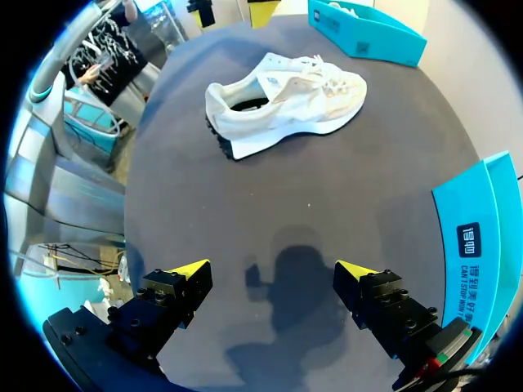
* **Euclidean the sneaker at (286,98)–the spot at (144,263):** 15.1in
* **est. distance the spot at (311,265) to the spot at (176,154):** 12.6in
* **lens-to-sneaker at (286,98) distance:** 7.6in
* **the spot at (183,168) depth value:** 11.5in
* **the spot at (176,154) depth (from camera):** 11.9in
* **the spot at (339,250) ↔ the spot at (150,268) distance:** 13.4in
